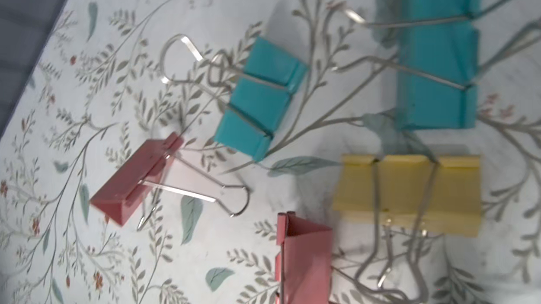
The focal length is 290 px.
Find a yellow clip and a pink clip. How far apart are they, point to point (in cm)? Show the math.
Yellow clip: pixel (452, 214), depth ≈ 9.8 cm
Pink clip: pixel (143, 162), depth ≈ 15.8 cm
Gap in the image plane ≈ 13.4 cm
Depth gap = 15.8 - 9.8 = 6.0 cm
Straight-line distance = sqrt(gap in the image plane^2 + depth gap^2) = sqrt(13.4^2 + 6.0^2) = 14.7 cm
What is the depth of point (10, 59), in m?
0.292
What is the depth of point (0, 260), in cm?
32.4
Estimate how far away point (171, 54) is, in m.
0.184
